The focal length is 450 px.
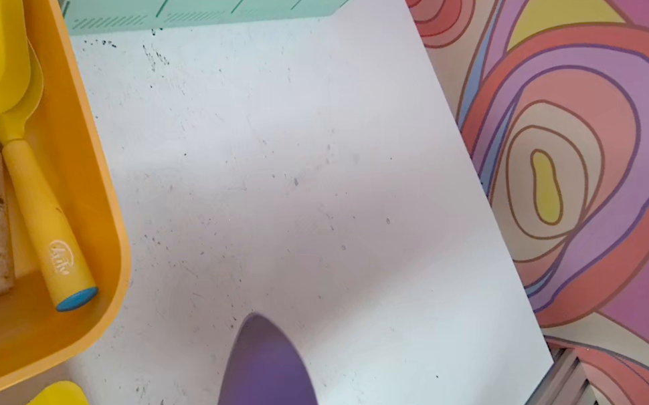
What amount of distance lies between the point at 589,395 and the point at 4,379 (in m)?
0.74

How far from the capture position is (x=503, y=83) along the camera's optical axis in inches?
26.89

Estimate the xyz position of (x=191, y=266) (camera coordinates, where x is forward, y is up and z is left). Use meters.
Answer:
(0.330, -0.046, 0.102)

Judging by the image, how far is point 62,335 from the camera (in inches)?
8.56

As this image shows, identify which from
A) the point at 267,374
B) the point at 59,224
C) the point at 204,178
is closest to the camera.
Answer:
the point at 267,374

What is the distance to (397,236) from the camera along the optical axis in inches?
20.27

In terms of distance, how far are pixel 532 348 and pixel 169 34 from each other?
1.836 ft

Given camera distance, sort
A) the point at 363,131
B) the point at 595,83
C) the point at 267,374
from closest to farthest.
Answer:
the point at 267,374
the point at 363,131
the point at 595,83

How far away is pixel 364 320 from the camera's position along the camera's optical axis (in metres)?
0.45

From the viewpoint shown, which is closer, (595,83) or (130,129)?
(130,129)

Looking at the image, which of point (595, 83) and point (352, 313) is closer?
point (352, 313)

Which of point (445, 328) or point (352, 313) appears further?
point (445, 328)

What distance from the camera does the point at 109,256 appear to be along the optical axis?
0.23 meters

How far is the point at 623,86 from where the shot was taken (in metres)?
0.61

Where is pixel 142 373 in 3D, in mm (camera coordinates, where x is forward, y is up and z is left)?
(284, -109, 123)

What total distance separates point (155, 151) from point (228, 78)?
10.8 centimetres

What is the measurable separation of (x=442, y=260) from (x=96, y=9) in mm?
438

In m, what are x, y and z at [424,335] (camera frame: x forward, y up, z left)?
(0.504, -0.129, -0.095)

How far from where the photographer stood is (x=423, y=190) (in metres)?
0.57

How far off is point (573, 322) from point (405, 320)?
0.34 m

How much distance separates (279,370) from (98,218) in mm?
127

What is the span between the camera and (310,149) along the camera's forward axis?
45.4cm

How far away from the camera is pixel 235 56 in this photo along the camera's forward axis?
41.5 centimetres
